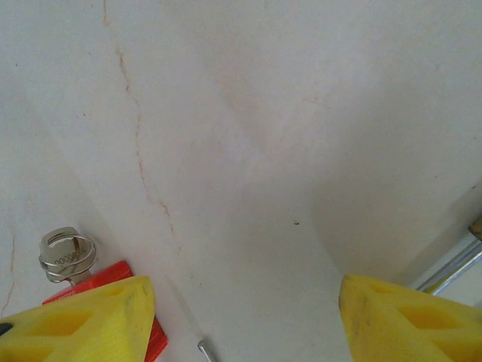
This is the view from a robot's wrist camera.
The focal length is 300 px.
- which way does the shackle at (451, 267) move in the image to get to the thin metal pin at (205, 349), up or down?
- Down.
- To reach the thin metal pin at (205, 349), which way would the shackle at (451, 267) need to slide across the image, right or left?
- Left.
